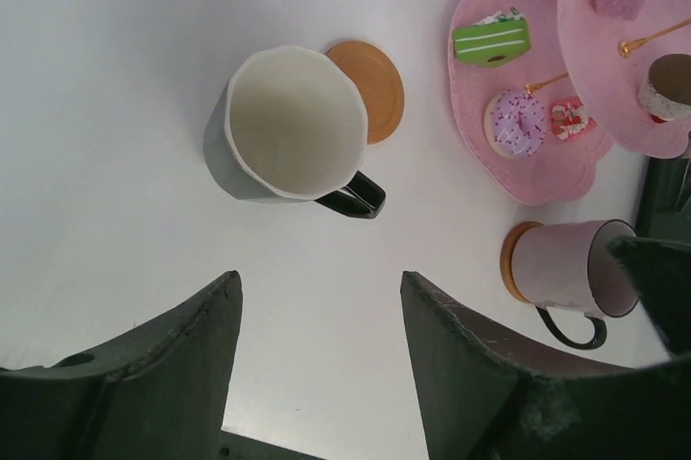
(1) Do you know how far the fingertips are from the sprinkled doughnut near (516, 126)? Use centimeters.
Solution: 33.2 cm in a straight line.
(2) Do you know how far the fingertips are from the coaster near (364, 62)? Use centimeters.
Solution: 27.2 cm in a straight line.
